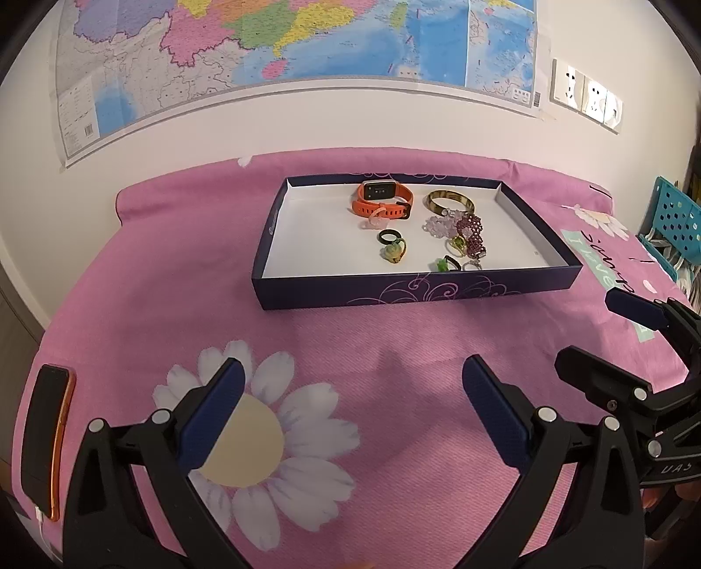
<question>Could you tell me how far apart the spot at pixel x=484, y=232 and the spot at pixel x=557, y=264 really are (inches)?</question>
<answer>3.7 inches</answer>
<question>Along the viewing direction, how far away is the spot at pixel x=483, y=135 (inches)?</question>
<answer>14.0 inches</answer>
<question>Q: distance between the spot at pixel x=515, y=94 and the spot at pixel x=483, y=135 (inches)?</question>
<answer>4.1 inches</answer>
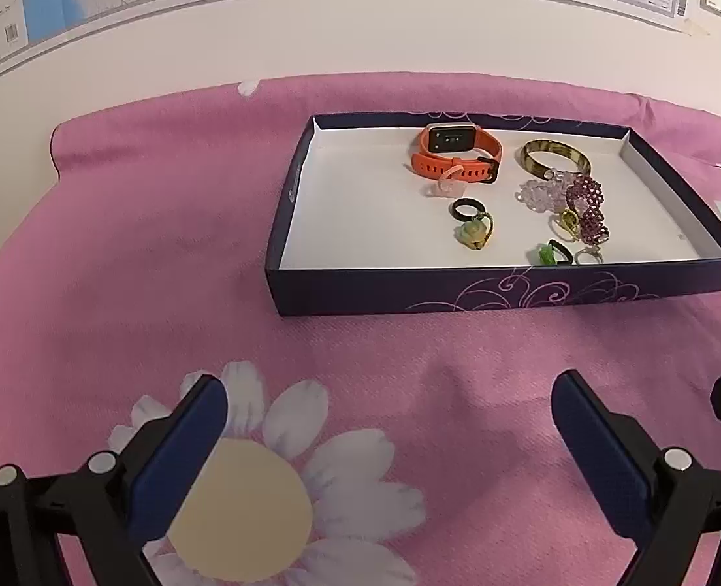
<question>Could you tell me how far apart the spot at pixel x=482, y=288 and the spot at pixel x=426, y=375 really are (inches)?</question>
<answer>2.0 inches</answer>
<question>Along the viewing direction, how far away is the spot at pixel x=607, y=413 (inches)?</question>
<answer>3.2 inches</answer>
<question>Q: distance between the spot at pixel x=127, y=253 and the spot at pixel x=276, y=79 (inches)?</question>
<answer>9.0 inches</answer>
